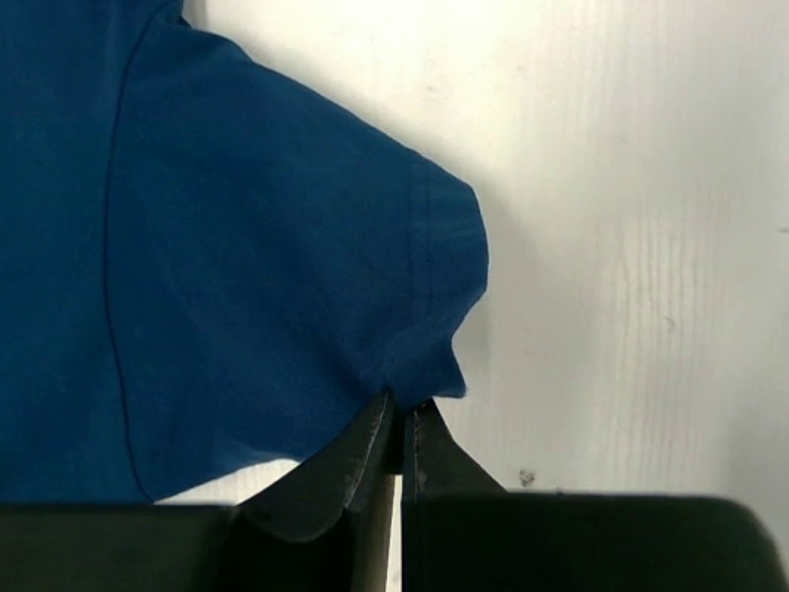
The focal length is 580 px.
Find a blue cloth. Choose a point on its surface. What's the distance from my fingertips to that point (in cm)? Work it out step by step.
Where the fingertips would meet: pixel (399, 408), depth ≈ 14.9 cm
Blue cloth: pixel (201, 260), depth ≈ 23.3 cm
Forward = object depth − fingertip depth = 23.3 − 14.9 = 8.4 cm
Right of the fingertips ≈ -8.3 cm
Down from the fingertips ≈ -5.0 cm
Straight-line distance = √(forward² + right² + down²) = √(8.4² + (-8.3)² + (-5.0)²) = 12.8 cm
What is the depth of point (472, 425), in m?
0.24
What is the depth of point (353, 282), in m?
0.22
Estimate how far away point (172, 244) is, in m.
0.23
